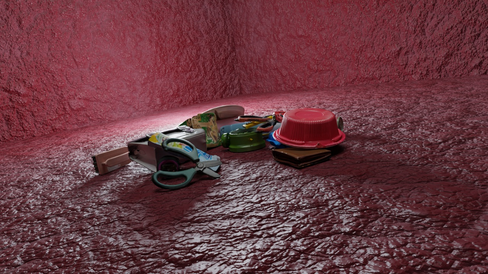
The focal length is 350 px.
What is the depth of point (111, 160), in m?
1.047
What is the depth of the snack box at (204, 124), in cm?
119.9
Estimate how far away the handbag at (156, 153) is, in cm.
105.4
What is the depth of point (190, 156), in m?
0.829
